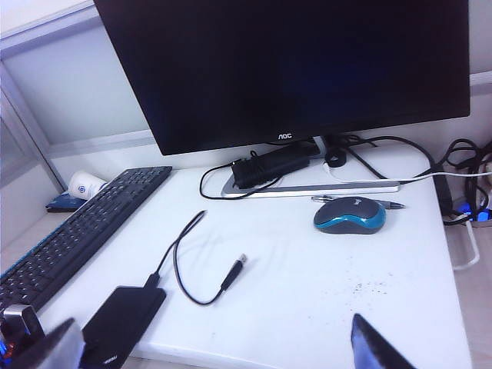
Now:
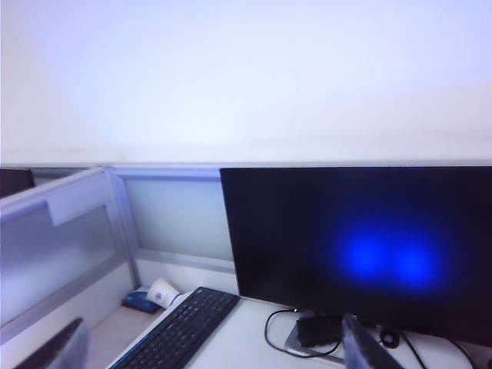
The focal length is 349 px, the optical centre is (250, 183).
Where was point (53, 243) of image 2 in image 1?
out of view
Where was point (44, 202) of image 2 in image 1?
out of view
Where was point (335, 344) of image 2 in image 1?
[274, 179]
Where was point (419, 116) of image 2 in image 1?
out of view
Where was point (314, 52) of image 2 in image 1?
out of view
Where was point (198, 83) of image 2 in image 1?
out of view
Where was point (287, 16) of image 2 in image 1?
out of view
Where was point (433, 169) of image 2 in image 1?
out of view
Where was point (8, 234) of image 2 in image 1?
out of view
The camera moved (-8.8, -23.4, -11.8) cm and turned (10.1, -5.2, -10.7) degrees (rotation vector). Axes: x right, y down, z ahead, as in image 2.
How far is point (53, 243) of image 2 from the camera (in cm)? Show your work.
Match in image 1: out of view, so can't triangulate
Estimated depth ~ 95.6 cm
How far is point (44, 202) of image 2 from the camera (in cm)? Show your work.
Match in image 1: out of view, so can't triangulate
Estimated depth ~ 90.7 cm
